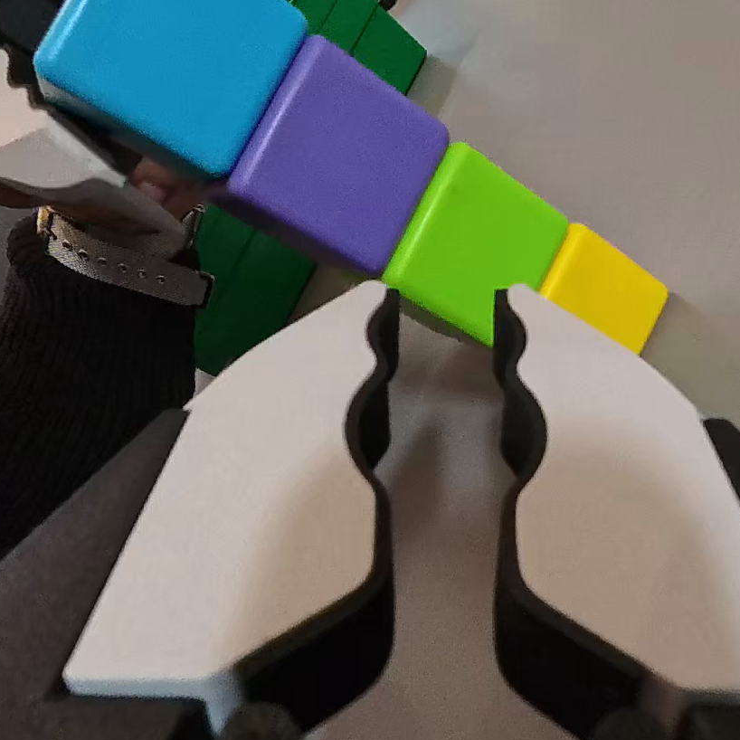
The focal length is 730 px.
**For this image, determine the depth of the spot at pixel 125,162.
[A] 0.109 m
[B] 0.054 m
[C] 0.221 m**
C

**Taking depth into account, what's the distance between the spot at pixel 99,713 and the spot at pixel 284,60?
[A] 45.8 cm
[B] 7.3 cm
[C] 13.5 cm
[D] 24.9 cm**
C

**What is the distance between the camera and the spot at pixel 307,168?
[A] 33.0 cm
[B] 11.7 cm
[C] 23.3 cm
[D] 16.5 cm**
D

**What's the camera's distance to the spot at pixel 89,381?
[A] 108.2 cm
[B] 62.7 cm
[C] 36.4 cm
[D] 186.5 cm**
C

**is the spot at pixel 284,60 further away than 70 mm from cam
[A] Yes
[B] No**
A

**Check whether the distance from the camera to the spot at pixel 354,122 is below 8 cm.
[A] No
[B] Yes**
A

